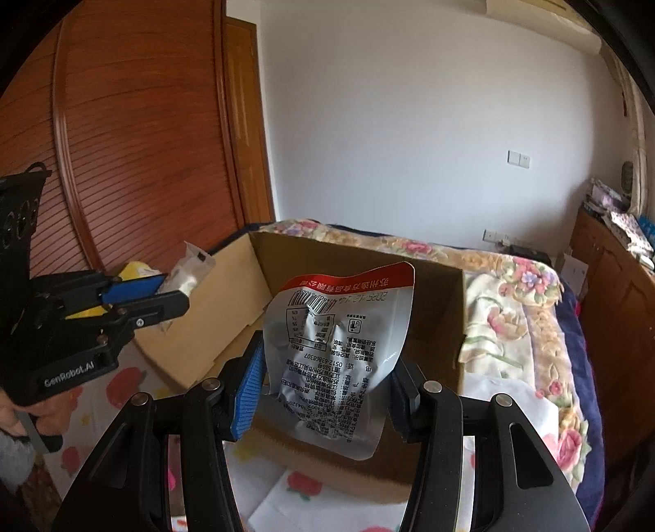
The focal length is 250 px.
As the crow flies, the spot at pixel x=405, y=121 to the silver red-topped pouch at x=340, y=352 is 174 cm.
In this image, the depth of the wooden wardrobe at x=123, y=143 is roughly 53 cm.
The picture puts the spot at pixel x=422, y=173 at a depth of 153 cm.
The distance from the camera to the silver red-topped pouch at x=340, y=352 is 9 cm.
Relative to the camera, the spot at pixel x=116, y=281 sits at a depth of 14 cm.
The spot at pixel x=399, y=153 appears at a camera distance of 153 cm.
